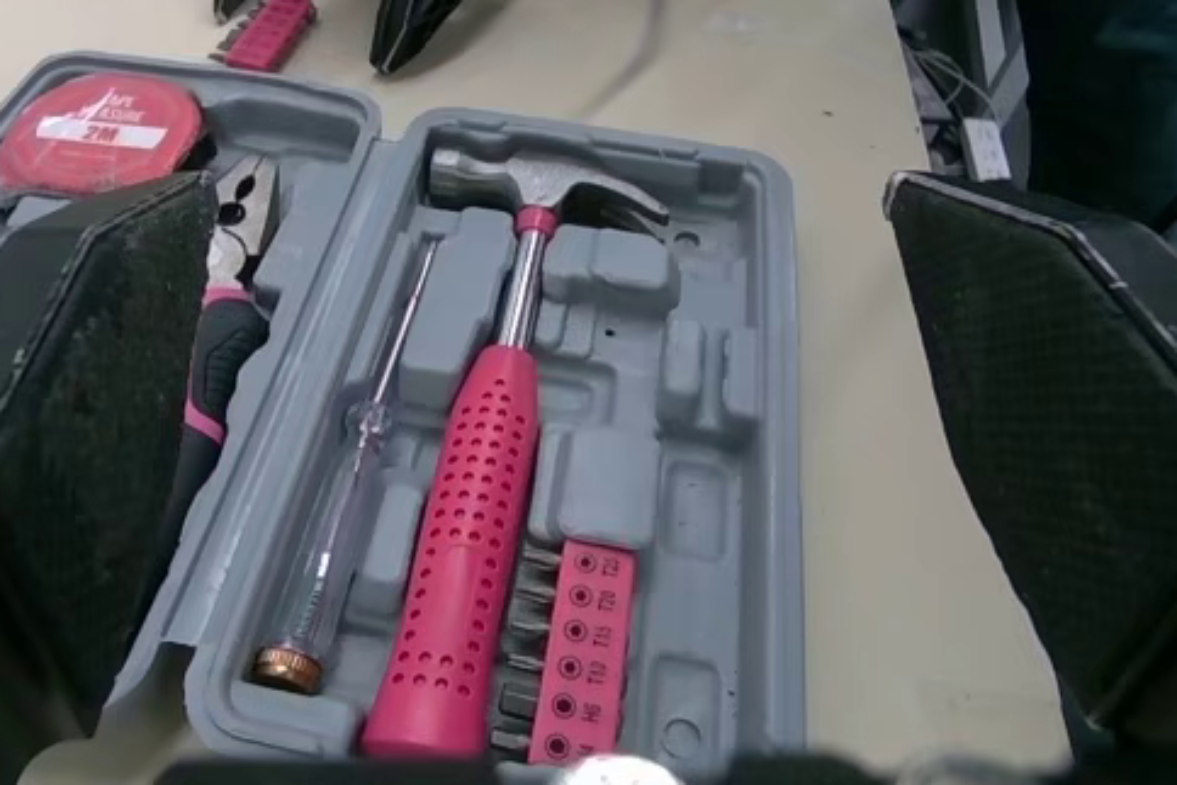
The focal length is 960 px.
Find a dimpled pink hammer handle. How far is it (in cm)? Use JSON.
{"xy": [431, 706], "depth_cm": 18.1}
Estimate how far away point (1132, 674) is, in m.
0.063
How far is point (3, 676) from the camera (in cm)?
6.3
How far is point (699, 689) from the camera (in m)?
0.195
